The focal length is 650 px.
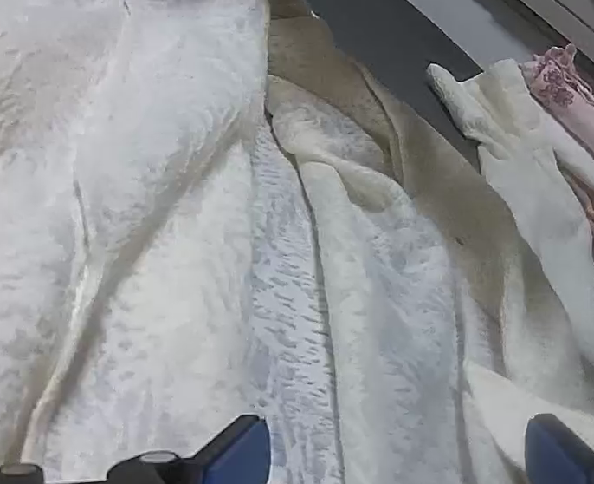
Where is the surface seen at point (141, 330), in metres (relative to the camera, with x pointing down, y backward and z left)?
(0.025, -0.182, 0.045)

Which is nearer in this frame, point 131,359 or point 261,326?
point 131,359

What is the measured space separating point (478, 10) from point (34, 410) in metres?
1.07

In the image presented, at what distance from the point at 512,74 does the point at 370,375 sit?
57.3cm

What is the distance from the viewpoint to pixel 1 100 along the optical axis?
0.664ft

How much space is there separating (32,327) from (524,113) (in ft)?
2.11

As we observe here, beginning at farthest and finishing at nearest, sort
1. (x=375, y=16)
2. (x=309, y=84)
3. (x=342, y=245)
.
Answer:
(x=375, y=16)
(x=309, y=84)
(x=342, y=245)

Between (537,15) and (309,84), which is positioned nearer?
(309,84)

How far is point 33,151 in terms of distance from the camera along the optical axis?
204mm

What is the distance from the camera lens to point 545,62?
2.270ft

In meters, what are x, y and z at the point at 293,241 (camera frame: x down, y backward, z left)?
(0.000, -0.278, 0.001)

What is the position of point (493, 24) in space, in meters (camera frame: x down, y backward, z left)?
(-0.377, -1.025, -0.326)

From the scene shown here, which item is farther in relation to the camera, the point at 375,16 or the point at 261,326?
the point at 375,16

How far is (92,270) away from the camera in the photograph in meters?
0.18

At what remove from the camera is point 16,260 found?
0.17 m

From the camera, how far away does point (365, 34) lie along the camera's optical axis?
0.76 m

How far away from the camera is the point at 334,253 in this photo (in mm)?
275

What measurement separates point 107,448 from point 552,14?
961 millimetres

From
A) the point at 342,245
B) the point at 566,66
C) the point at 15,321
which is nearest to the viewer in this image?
the point at 15,321

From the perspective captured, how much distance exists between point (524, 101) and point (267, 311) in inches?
22.14

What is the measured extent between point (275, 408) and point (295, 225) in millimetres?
112

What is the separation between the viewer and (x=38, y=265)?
0.548 ft

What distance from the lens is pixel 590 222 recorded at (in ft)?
2.18
